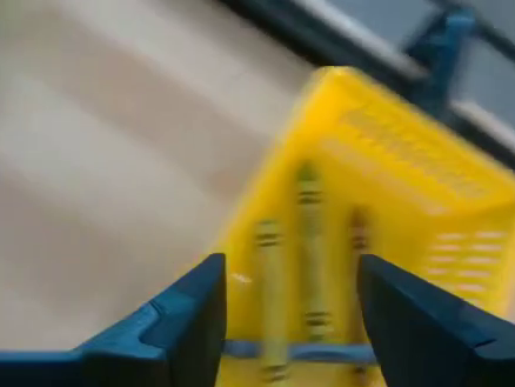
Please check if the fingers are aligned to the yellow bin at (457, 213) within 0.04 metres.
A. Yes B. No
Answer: B.
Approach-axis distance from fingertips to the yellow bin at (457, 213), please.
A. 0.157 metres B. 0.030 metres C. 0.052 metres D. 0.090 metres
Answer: D.
